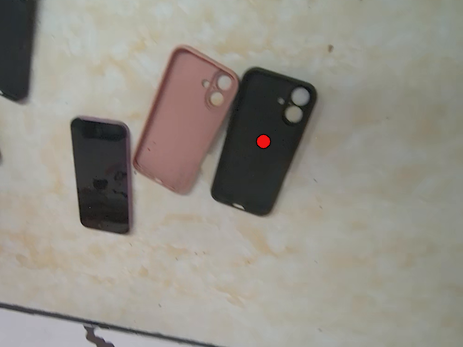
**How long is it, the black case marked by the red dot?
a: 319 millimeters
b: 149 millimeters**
b

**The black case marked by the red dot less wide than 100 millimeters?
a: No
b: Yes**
b

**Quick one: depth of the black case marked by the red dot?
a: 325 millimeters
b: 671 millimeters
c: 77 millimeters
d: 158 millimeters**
a

